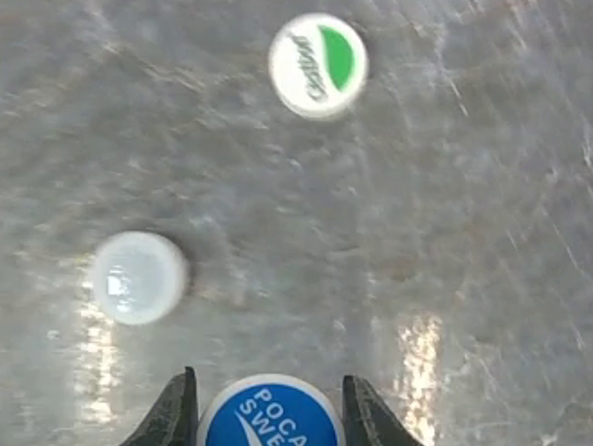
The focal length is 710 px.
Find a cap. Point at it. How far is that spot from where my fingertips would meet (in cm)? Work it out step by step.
Where the fingertips would meet: pixel (277, 394), depth ≈ 14.9 cm
Cap: pixel (316, 51), depth ≈ 23.0 cm
Ahead = object depth − fingertip depth = 23.0 − 14.9 = 8.1 cm
Right of the fingertips ≈ 1.2 cm
Down from the fingertips ≈ -10.0 cm
Straight-line distance = √(ahead² + right² + down²) = √(8.1² + 1.2² + (-10.0)²) = 12.9 cm
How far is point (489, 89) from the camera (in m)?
0.238
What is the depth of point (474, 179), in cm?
24.0
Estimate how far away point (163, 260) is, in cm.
23.9
